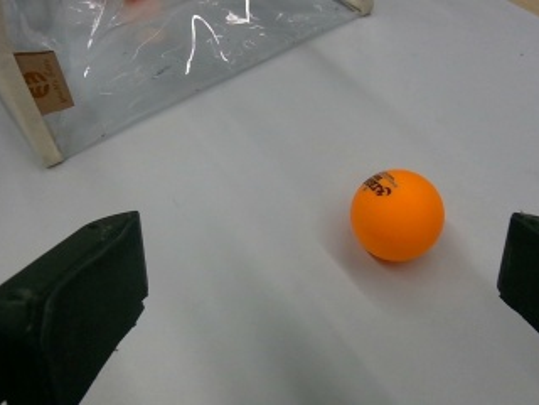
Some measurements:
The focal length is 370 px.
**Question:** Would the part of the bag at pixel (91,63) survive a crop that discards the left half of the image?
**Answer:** No.

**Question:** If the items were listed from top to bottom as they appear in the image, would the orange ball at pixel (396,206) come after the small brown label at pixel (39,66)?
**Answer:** Yes.

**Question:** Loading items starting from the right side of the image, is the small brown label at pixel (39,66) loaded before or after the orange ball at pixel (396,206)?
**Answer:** After.

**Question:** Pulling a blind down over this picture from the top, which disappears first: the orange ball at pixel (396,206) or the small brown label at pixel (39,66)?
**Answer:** The small brown label.

